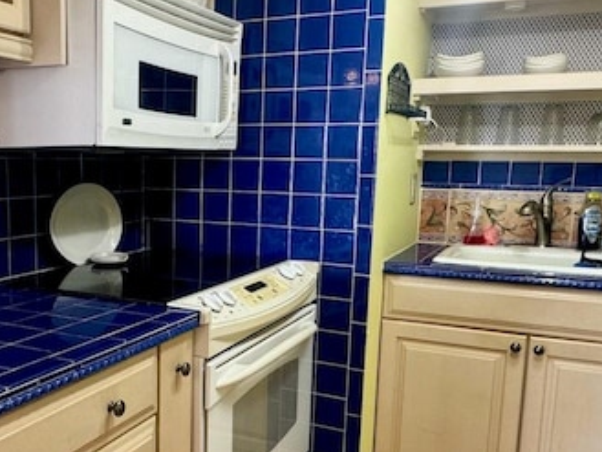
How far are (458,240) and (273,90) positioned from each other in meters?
0.98

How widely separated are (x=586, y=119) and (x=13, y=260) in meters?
1.96

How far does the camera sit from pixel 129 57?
5.10 feet

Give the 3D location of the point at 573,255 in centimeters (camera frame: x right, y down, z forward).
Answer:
(91, 11, 247)

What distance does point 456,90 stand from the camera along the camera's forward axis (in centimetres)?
232

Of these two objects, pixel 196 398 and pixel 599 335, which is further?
pixel 599 335

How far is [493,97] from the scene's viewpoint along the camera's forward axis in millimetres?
2526

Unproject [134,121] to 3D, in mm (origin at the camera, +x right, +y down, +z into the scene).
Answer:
(-394, -245, 1585)

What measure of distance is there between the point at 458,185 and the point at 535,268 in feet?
2.14

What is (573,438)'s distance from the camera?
2.12 metres

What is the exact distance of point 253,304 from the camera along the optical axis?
1.64 meters

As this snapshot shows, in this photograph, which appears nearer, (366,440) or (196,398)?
(196,398)

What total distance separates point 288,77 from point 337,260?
58 cm

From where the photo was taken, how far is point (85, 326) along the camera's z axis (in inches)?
50.2

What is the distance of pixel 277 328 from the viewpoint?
71.6 inches

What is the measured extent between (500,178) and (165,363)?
5.50 ft

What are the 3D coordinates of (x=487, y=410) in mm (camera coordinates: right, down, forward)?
(564, 573, 2171)

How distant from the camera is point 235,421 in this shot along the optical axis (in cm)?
162

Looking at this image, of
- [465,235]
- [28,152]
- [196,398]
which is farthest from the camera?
[465,235]

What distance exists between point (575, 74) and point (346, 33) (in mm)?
702

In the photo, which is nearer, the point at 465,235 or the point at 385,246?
the point at 385,246

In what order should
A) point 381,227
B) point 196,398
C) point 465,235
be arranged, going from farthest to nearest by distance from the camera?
point 465,235, point 381,227, point 196,398

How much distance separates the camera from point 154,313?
1403 mm
